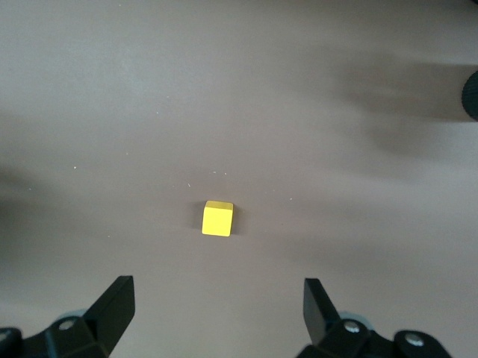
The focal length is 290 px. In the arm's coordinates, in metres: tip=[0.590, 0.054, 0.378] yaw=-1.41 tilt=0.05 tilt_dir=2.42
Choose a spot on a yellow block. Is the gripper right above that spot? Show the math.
Yellow block: at (218, 212)
Where the gripper would land: (240, 182)
Error right in the picture ≈ -0.038 m
Error up in the picture ≈ -0.045 m
Picture right, in the arm's axes = (cos(yaw), sin(yaw)) = (cos(-1.41), sin(-1.41)) = (0.160, -0.987)
Picture up, in the arm's axes = (-sin(yaw), cos(yaw)) = (0.987, 0.160)
Move = error right × picture right + error up × picture up = -0.038 × (0.160, -0.987) + (-0.045) × (0.987, 0.160) = (-0.050, 0.030) m
Target = tip + move = (0.590, 0.054) + (-0.050, 0.030) = (0.540, 0.084) m
Distance to move = √((-0.050)² + 0.030²) = 0.058 m
Lined up (within 0.02 m)? 0.058 ≥ 0.02, so no
